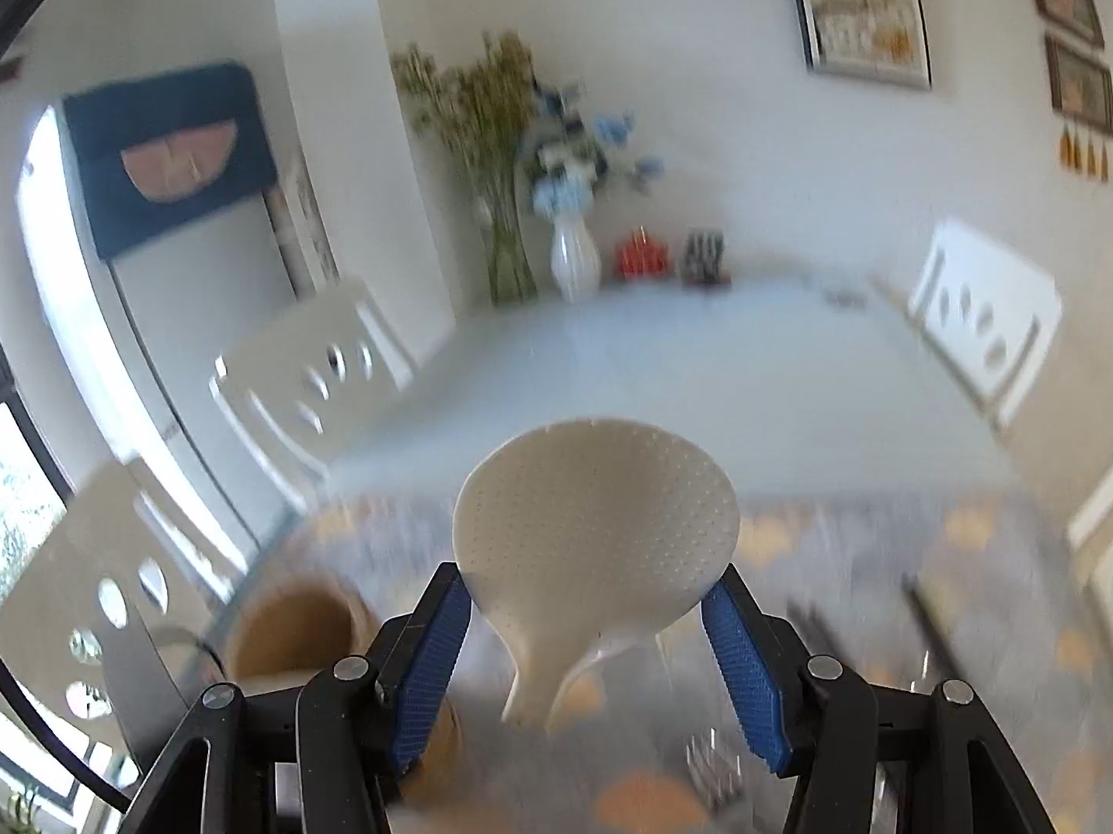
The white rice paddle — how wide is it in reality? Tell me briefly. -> Somewhere near 0.067 m.
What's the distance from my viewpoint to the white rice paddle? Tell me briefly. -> Maybe 0.112 m.
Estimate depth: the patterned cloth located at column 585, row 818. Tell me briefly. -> Estimated at 0.207 m.
